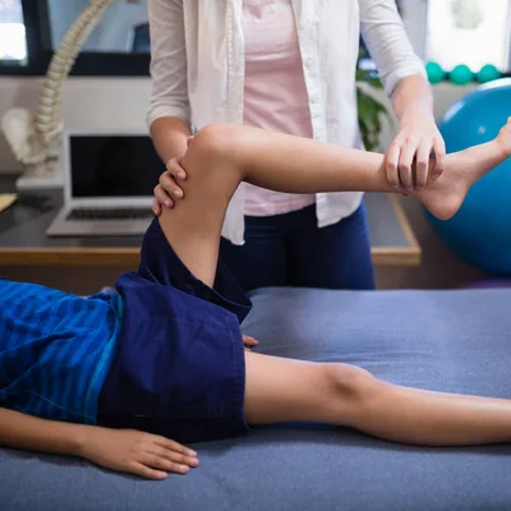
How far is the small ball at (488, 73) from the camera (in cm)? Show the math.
Opposite edges: (476, 74), (501, 74)
True size ≈ 9.4 cm
Size in the image = 501 − 476 = 25 px
Focal length ≈ 680 px
Depth = focal length × true size ÷ size in the image = 680 × 9.4 ÷ 25 = 255.7 cm
